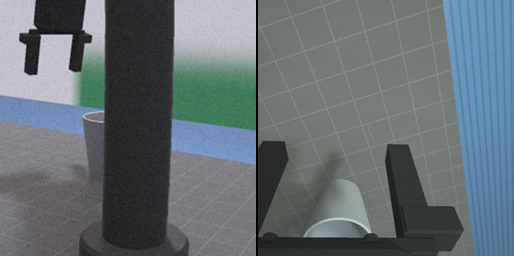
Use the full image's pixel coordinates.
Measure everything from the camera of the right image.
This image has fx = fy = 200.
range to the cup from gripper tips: 0.116 metres
